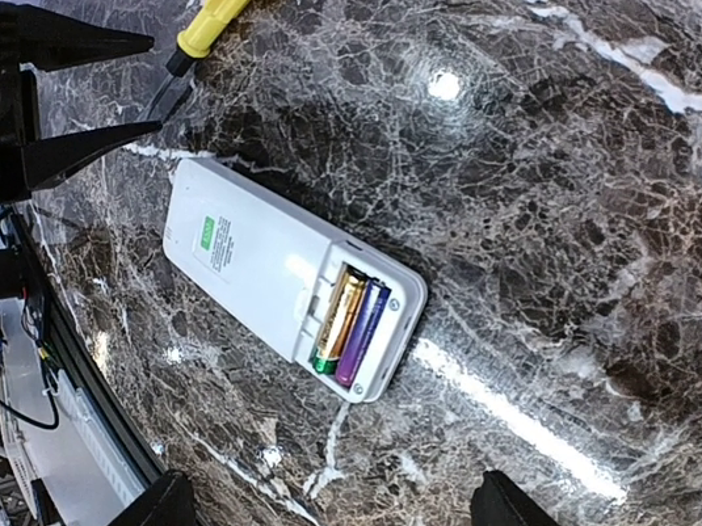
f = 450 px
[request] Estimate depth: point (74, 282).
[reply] Approximately 358 mm.
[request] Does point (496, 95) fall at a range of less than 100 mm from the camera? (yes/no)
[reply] No.
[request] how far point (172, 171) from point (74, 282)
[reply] Approximately 205 mm.
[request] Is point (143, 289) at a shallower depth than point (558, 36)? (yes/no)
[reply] No.
